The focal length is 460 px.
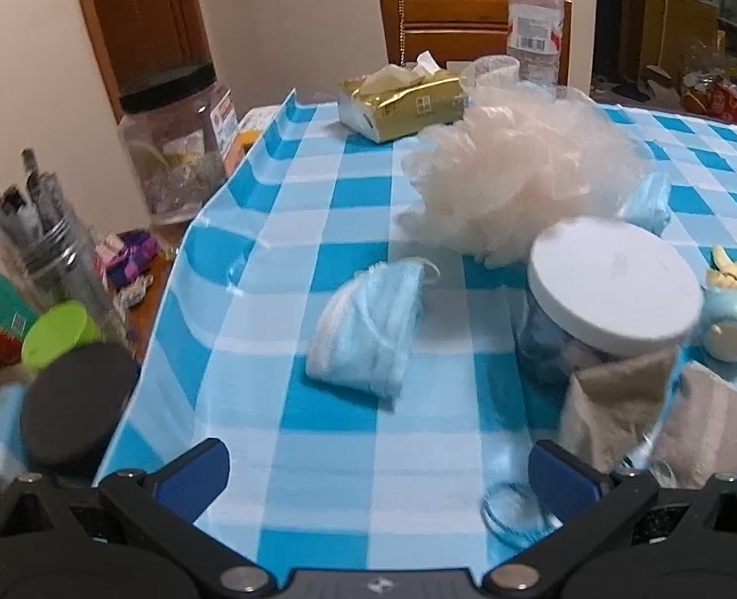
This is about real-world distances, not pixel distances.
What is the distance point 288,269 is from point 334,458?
167 millimetres

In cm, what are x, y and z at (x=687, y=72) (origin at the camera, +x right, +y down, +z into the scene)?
(260.8, -195.7, 279.0)

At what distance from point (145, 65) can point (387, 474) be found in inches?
86.18

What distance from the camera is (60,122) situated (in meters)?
0.976

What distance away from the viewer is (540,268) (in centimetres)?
22.2

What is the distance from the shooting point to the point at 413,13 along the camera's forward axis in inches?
31.63

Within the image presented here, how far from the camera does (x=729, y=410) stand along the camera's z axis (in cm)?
20.2

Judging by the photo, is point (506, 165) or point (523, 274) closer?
point (506, 165)

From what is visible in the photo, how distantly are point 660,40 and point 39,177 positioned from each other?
4131 millimetres

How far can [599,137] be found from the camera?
253 mm

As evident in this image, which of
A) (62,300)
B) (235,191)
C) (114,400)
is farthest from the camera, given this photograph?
(235,191)

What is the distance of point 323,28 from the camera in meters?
1.829

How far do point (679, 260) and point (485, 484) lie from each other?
0.549 feet

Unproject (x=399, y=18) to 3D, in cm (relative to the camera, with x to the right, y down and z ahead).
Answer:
(5.8, -57.1, 80.4)

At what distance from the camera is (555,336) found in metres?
0.216

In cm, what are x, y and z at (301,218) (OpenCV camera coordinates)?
(-6.0, -7.3, 40.6)

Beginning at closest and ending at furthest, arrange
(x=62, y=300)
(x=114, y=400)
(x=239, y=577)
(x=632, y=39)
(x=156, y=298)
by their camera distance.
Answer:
(x=239, y=577), (x=114, y=400), (x=62, y=300), (x=156, y=298), (x=632, y=39)

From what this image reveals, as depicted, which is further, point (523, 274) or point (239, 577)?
point (523, 274)

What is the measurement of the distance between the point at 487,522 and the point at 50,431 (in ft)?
0.693

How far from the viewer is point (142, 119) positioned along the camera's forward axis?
34.4cm

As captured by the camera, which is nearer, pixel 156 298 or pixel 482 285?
pixel 482 285

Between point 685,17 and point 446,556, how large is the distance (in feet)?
13.794

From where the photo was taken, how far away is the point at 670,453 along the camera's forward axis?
0.196 meters
